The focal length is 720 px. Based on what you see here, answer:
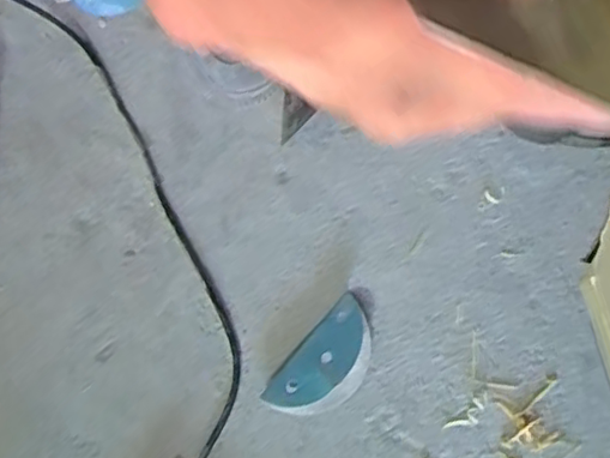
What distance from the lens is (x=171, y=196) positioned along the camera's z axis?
676 millimetres

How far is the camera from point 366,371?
626mm

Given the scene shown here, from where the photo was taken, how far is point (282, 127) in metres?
0.680

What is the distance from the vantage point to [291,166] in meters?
0.680

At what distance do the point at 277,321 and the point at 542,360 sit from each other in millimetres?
231

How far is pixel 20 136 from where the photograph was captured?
69.6 cm

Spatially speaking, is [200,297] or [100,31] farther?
[100,31]

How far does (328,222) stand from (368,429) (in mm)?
187

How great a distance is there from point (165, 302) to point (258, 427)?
13.8 cm

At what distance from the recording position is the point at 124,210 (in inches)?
26.64

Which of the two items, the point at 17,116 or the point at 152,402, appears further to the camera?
the point at 17,116

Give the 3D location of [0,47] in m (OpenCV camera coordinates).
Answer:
(-0.308, -0.184, 0.734)

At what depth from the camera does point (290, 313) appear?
0.644m

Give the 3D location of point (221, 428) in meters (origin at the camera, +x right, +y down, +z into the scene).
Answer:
(-0.072, 0.171, 0.619)

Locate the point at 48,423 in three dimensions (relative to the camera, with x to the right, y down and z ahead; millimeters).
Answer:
(-218, 165, 615)

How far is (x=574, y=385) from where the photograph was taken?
61.0 centimetres

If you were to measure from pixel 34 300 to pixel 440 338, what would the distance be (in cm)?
36.4

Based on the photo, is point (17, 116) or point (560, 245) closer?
point (560, 245)

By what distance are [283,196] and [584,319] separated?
28.8 cm

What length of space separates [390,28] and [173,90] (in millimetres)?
598

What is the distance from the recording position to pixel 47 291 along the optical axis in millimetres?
659
